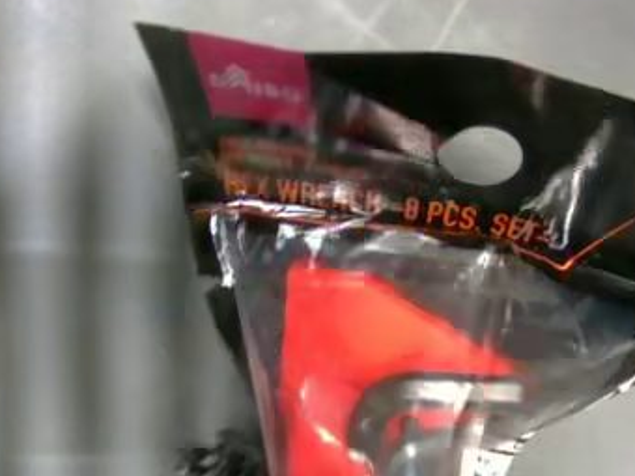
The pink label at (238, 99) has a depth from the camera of 0.08 m.
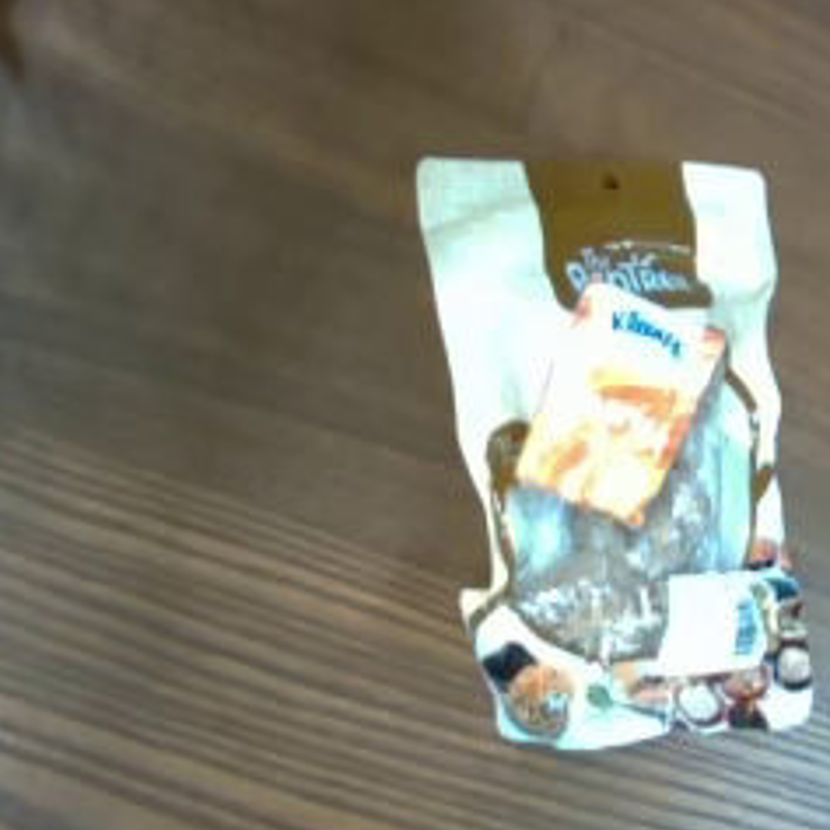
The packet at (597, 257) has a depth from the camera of 0.43 m.
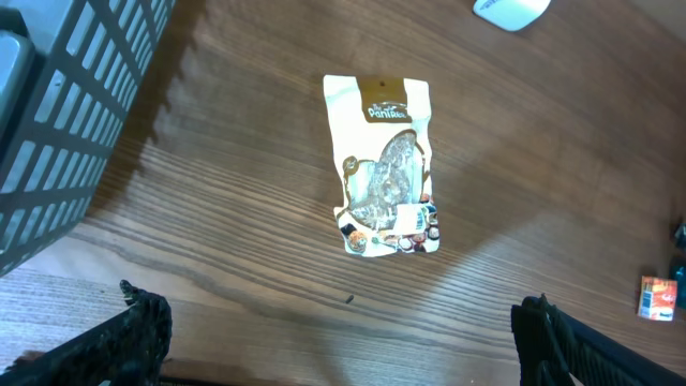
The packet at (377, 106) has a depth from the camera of 0.43 m.
